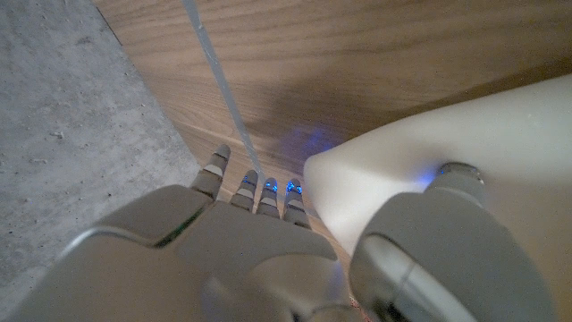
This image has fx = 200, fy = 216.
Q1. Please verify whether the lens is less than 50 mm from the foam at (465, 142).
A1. no

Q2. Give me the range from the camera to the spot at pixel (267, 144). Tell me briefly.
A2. The spot at pixel (267, 144) sits about 208 mm away.

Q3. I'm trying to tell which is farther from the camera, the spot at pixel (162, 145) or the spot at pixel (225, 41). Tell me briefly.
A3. The more distant is the spot at pixel (162, 145).

